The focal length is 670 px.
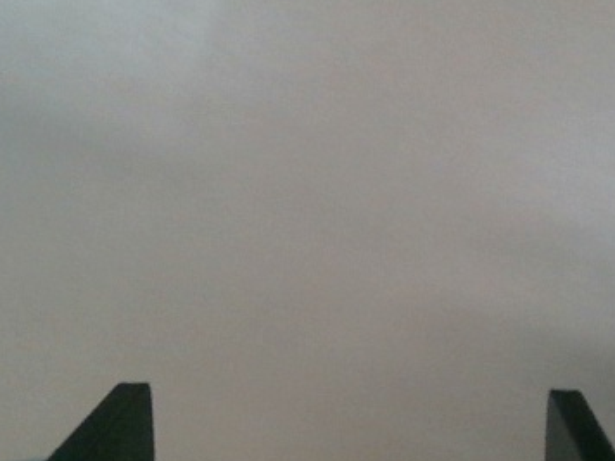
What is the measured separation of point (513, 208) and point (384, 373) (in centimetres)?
16.7

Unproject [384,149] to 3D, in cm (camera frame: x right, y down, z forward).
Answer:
(6.0, -6.3, 51.4)

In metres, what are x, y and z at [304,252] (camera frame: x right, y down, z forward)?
(-0.001, 0.017, 0.532)

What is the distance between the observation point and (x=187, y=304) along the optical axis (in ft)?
1.796

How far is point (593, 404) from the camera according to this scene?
1.736 ft

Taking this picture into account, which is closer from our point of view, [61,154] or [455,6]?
[455,6]

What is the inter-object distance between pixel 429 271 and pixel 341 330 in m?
0.084

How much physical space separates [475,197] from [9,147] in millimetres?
363

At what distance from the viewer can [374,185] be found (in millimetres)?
519

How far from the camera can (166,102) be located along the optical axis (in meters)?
0.525

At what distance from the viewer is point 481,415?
539 mm

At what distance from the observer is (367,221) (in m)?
0.524

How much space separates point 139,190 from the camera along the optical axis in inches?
21.15

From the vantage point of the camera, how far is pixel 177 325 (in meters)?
0.551

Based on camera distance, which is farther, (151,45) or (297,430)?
(297,430)

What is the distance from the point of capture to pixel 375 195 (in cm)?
52.0

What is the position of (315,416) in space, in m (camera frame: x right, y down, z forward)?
(0.008, 0.148, 0.551)

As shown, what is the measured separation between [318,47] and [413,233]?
0.532 ft

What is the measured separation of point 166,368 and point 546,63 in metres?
0.383

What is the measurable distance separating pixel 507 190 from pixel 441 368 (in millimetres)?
151
